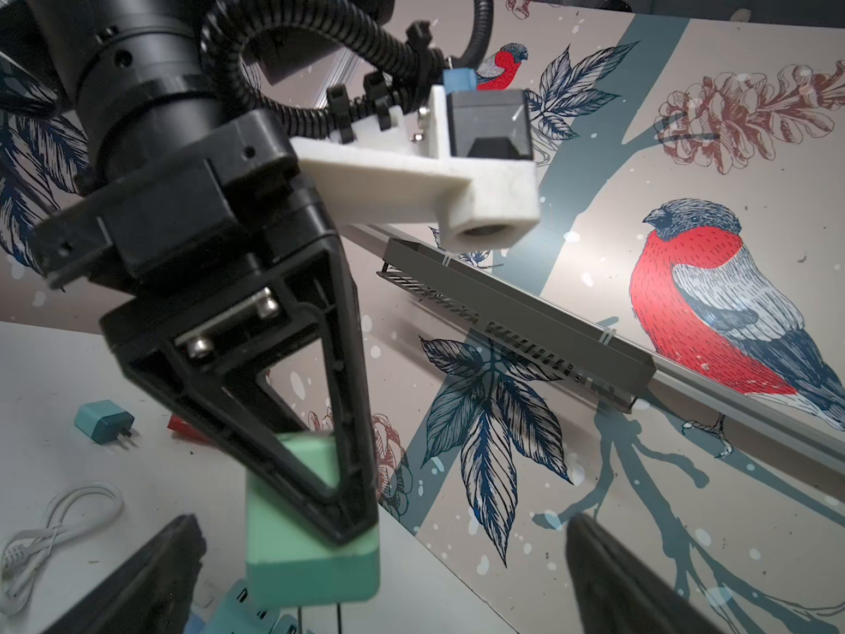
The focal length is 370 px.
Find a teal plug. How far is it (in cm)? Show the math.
Location: (102, 419)
Edges: (103, 443), (104, 400)
Apparent size = √((104 - 103)² + (443 - 400)²) = 43 px
True size ≈ 4.9 cm
Distance = focal length · true size / apparent size = 370 · 4.9 / 43 = 42.2 cm
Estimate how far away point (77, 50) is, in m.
0.112
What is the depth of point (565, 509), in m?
0.573
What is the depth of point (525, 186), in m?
0.124
